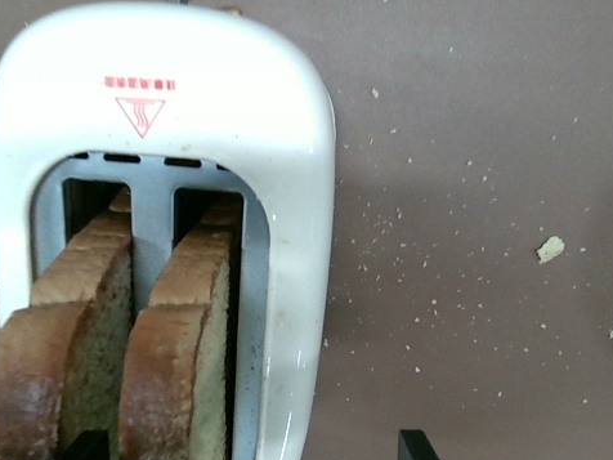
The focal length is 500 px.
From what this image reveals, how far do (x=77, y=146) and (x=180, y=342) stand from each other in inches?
3.31

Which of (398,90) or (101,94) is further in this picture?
(398,90)

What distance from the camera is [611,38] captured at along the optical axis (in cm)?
31.4

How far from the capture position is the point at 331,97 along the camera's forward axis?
32.4cm

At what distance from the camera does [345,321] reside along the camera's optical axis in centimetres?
35.9

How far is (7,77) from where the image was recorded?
0.167 metres

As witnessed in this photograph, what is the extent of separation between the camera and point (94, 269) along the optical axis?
0.157 metres

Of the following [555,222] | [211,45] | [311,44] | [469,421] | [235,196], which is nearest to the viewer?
[211,45]

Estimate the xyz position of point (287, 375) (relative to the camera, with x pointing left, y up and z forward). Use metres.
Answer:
(0.007, -0.057, 0.194)

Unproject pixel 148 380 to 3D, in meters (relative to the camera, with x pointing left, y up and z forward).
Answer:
(0.041, -0.039, 0.126)

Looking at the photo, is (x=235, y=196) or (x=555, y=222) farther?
(x=555, y=222)

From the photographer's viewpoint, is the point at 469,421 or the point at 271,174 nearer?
the point at 271,174

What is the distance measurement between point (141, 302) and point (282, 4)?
213mm

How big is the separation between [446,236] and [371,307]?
7.1 centimetres

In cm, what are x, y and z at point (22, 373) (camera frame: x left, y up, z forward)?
(7.6, -3.8, 12.8)

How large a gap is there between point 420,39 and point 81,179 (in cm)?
22.6

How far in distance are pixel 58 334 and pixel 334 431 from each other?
29.1cm

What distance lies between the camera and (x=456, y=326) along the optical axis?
1.178 feet

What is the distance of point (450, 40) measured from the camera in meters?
0.316

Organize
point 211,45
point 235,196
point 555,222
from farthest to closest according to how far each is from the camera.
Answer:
point 555,222
point 235,196
point 211,45

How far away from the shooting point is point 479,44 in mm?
316

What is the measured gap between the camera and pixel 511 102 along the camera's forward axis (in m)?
0.324

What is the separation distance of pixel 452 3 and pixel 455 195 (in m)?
0.118
